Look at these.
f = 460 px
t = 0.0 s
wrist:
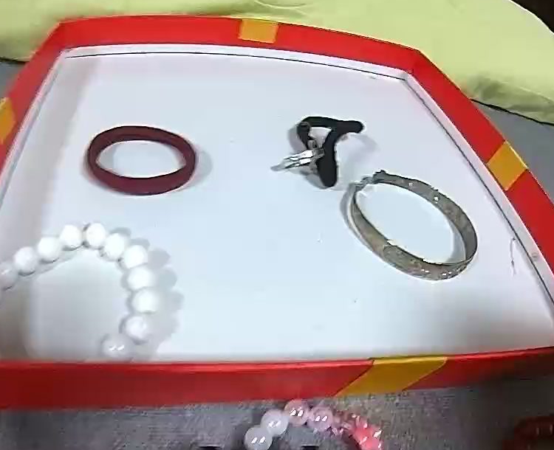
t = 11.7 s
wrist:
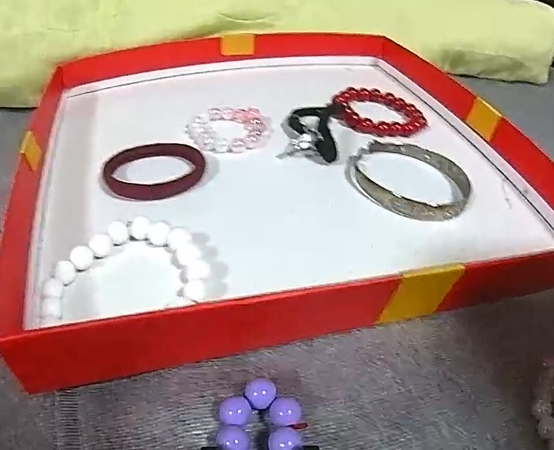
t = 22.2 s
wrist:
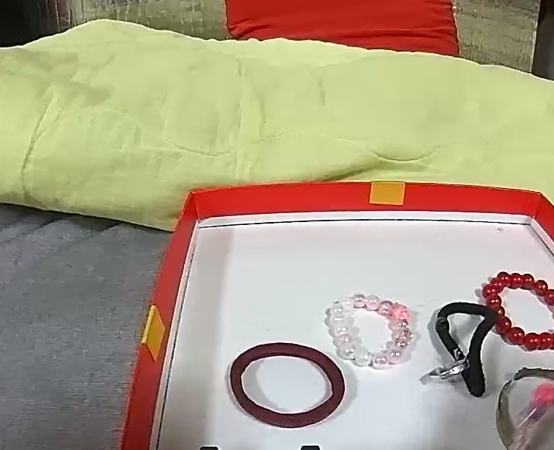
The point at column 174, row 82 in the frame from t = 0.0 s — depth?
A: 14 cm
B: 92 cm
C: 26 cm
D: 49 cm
C
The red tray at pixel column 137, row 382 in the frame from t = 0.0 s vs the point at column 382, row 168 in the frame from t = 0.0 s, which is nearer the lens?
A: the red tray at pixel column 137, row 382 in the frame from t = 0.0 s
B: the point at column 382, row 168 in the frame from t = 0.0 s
A
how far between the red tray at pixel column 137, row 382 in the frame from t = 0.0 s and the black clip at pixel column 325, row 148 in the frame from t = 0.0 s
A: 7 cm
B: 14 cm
B
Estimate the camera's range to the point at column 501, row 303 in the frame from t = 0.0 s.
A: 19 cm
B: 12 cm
A
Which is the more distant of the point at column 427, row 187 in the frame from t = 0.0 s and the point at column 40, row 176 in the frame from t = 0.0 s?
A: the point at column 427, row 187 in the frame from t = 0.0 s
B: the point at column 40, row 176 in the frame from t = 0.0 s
A
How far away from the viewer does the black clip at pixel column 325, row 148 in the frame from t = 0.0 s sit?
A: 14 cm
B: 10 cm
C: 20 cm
C
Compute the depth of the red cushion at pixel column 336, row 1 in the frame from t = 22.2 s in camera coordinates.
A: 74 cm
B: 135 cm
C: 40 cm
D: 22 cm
A
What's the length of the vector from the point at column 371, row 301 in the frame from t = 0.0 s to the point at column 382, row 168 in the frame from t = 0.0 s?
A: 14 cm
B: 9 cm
B
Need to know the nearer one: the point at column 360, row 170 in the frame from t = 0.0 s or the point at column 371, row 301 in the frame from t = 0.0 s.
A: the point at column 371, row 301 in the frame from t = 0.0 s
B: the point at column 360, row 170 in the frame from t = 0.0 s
A
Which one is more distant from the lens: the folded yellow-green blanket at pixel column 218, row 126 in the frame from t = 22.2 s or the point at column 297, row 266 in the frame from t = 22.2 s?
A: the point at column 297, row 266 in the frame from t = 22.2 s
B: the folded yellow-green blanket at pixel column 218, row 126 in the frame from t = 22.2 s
B
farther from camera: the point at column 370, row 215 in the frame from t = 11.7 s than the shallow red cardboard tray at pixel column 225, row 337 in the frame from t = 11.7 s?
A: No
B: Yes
B
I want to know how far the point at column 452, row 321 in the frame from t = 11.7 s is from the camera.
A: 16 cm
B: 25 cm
A
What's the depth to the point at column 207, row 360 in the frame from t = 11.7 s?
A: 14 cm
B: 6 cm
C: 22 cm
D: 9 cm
A
